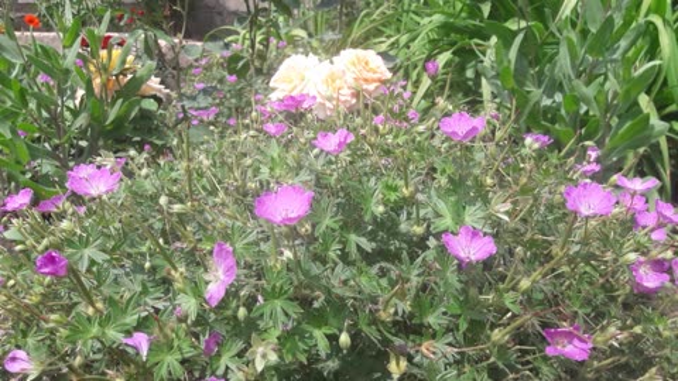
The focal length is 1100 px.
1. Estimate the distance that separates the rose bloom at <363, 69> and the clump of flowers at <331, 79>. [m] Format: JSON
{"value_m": 0.06}
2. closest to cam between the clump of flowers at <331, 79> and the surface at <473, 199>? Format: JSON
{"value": "surface at <473, 199>"}
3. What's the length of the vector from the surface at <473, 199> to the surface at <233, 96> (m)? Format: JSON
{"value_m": 1.02}
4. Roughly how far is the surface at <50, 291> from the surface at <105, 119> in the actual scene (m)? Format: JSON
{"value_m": 0.52}
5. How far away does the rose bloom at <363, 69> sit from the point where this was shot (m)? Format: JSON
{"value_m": 1.71}
